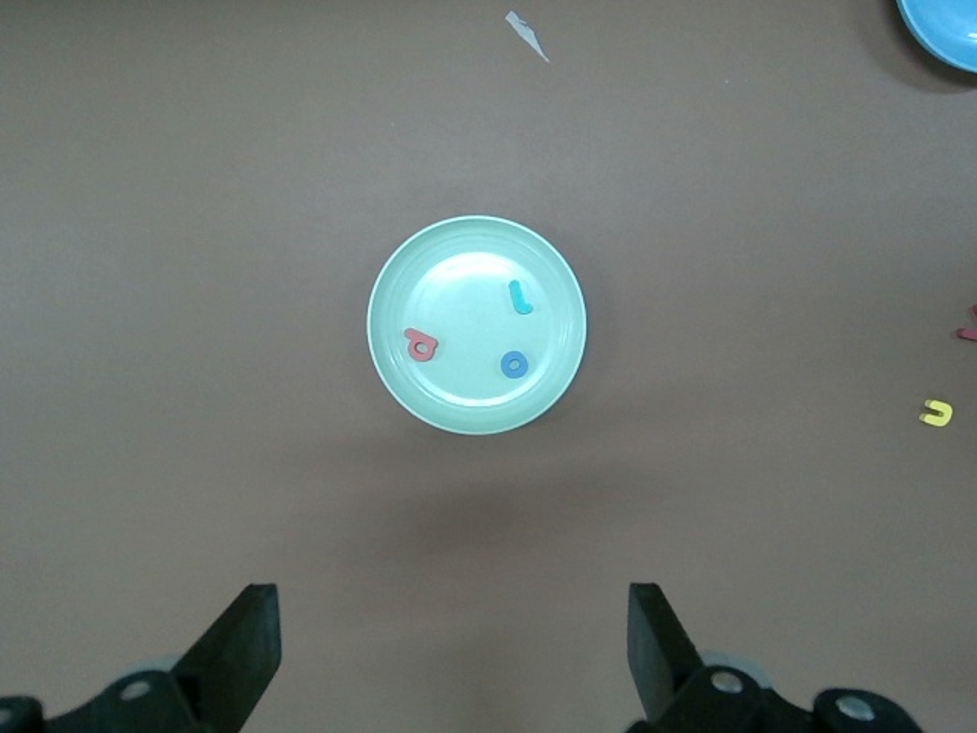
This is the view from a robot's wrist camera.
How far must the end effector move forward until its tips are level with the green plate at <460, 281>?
39.4 centimeters
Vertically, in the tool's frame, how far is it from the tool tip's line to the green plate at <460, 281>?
Up: 11.2 centimeters
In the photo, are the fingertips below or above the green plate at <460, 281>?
Below
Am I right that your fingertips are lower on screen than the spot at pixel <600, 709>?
No
